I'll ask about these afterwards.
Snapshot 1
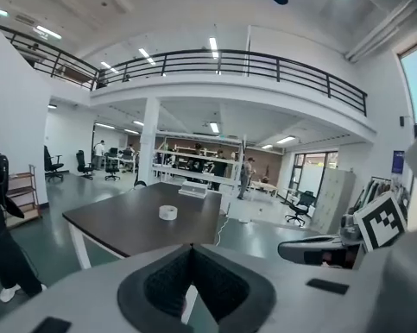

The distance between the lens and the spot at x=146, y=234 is 0.5 m.
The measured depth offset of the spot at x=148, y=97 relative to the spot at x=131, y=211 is 2.1 m.
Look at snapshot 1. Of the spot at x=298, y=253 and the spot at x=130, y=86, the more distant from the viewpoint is the spot at x=130, y=86.
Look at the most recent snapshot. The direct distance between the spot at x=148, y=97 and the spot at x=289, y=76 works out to 3.2 m.
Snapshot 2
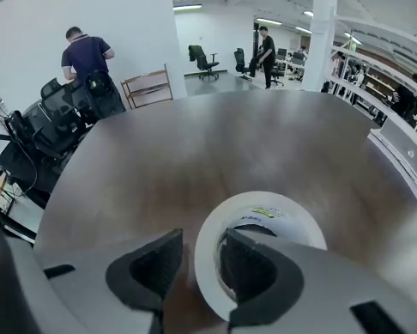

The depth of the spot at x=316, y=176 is 0.2 m.
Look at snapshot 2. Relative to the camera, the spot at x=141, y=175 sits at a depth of 0.2 m.
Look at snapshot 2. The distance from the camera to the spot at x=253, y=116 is 0.3 m.
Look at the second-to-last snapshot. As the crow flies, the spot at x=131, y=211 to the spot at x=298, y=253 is 0.8 m.
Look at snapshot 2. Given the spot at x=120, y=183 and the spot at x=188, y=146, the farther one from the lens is the spot at x=188, y=146.
